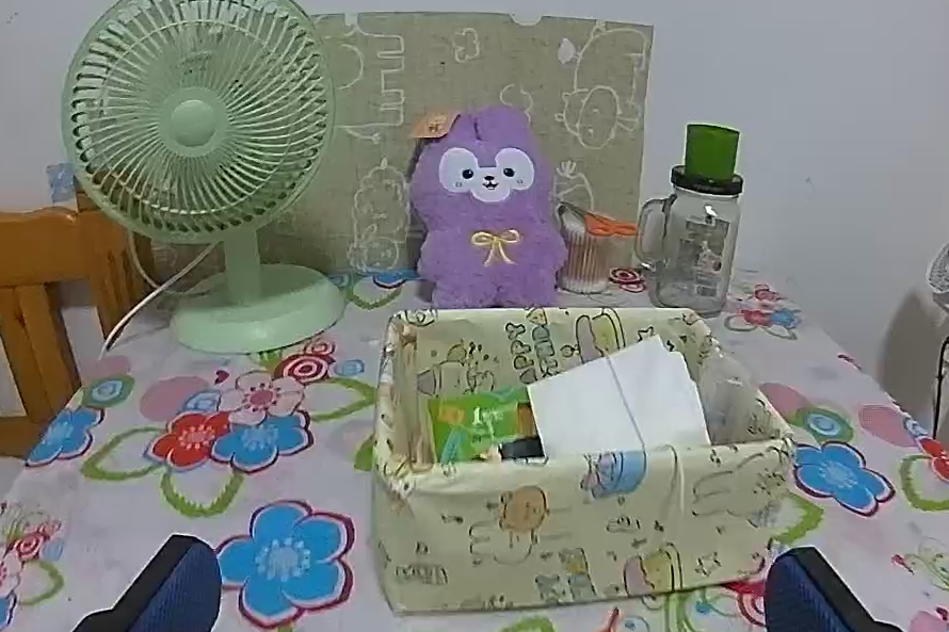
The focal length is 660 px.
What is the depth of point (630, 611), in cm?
31.6
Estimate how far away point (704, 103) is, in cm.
68.3
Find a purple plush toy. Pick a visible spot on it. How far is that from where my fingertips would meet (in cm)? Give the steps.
Where the fingertips would meet: at (487, 526), depth ≈ 13.1 cm
Purple plush toy: at (479, 184), depth ≈ 60.0 cm
Forward = object depth - fingertip depth = 60.0 - 13.1 = 46.9 cm
Right of the fingertips ≈ -0.9 cm
Down from the fingertips ≈ -19.4 cm
Straight-line distance = sqrt(forward^2 + right^2 + down^2) = sqrt(46.9^2 + (-0.9)^2 + (-19.4)^2) = 50.8 cm
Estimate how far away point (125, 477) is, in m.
0.393
